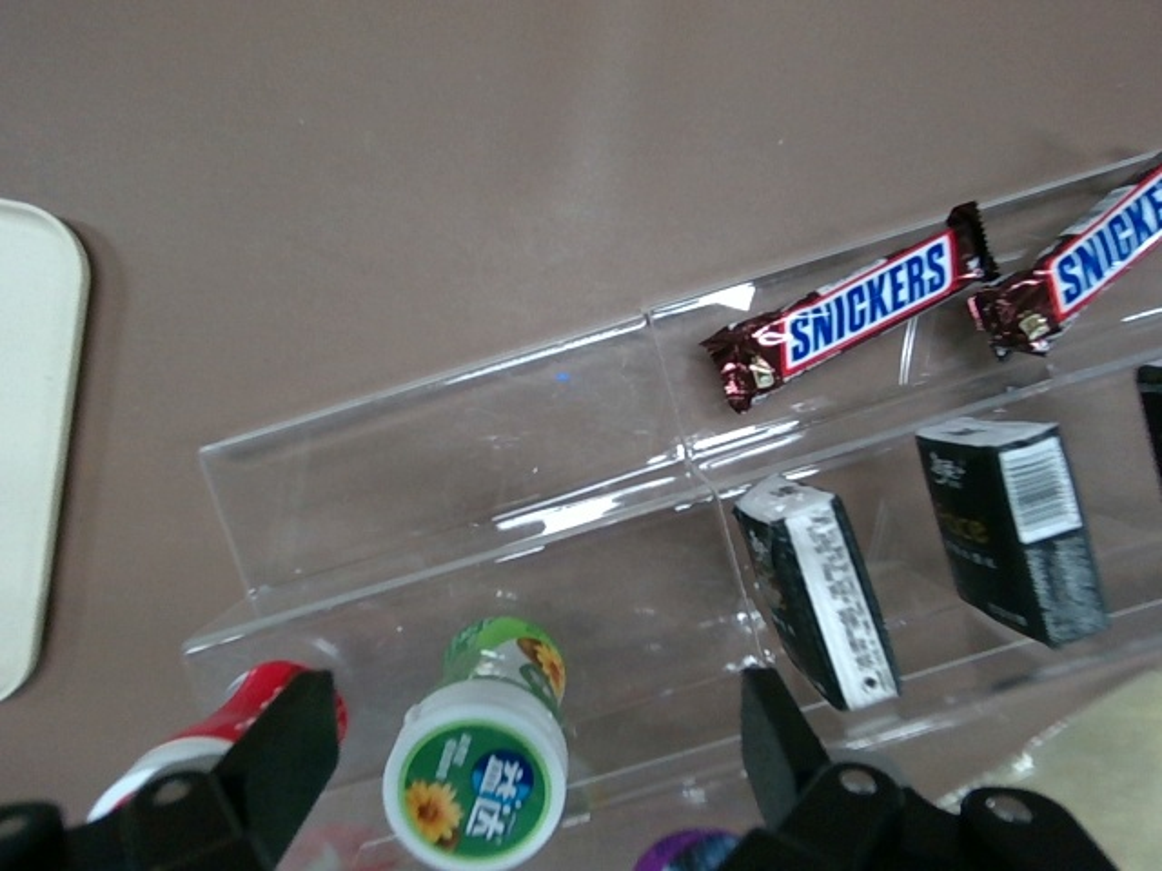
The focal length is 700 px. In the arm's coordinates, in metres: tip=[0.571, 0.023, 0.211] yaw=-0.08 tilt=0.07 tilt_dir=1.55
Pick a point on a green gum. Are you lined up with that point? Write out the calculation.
Green gum: pixel (483, 763)
Going straight down, the gripper lands at: (575, 515)
Error right in the picture ~ -0.022 m
Error up in the picture ~ -0.045 m
Picture right, in the arm's axes = (cos(yaw), sin(yaw)) = (cos(-0.08), sin(-0.08)) = (0.997, -0.080)
Picture up, in the arm's axes = (-sin(yaw), cos(yaw)) = (0.080, 0.997)
Move = error right * picture right + error up * picture up = -0.022 * (0.997, -0.080) + (-0.045) * (0.080, 0.997) = (-0.026, -0.043) m
Goal = tip + move = (0.571, 0.023) + (-0.026, -0.043) = (0.545, -0.020) m
Distance to move = sqrt((-0.026)**2 + (-0.043)**2) = 0.050 m
Lined up (within 0.02 m)? 0.050 >= 0.02, so no
